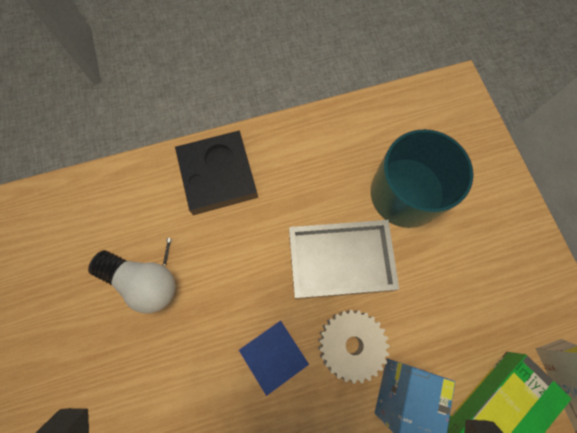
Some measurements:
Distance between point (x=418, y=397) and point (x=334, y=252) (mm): 143
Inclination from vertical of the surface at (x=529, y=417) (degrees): 90
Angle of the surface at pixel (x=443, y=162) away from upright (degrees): 2
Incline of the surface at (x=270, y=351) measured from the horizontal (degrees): 0
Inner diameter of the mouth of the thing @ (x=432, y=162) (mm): 72
